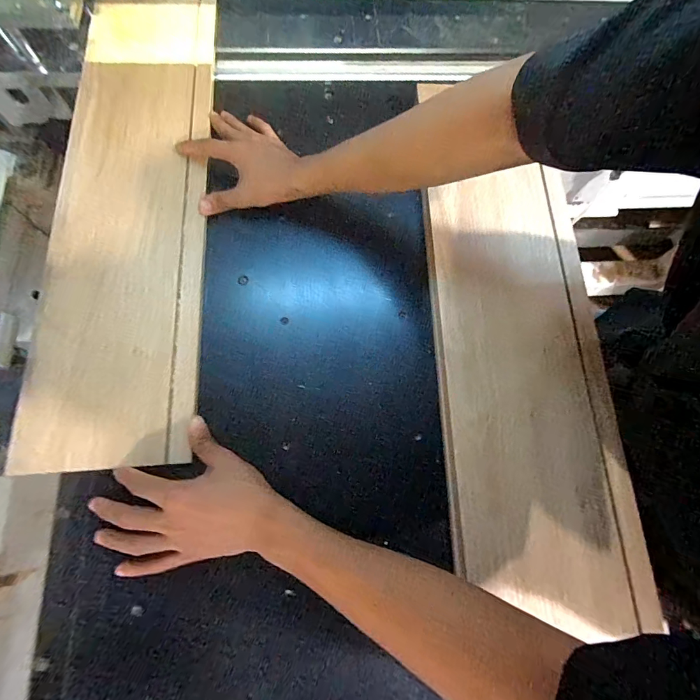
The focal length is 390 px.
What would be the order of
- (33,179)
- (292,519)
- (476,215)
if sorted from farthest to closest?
(33,179)
(476,215)
(292,519)

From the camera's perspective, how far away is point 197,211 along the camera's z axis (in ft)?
1.575

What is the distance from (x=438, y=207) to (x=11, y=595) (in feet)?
2.956

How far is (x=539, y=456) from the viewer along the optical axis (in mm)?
397

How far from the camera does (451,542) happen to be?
1.232 ft

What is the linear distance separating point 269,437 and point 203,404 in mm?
79

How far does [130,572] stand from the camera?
366mm

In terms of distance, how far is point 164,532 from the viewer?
1.161ft

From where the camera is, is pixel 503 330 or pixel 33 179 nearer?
pixel 503 330

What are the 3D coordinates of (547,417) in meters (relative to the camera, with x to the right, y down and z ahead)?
(0.210, 0.072, 0.407)

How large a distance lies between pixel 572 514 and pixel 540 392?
12.2 centimetres

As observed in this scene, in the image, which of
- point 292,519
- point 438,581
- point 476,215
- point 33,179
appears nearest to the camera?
point 438,581

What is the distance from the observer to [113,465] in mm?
394

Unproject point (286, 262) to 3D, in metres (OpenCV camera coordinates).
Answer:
(-0.081, -0.112, 0.497)

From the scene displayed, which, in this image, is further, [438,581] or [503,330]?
[503,330]

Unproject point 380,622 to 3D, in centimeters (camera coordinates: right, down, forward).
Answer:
(2.4, 20.7, 29.8)

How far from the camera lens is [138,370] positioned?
1.397 feet

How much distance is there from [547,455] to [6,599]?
85.6 cm

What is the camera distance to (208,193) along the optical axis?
1.593 feet

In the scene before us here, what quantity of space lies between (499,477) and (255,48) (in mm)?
678

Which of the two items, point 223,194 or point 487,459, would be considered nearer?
point 487,459

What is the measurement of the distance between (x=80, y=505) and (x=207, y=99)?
52.3cm

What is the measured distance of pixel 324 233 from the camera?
19.86 inches
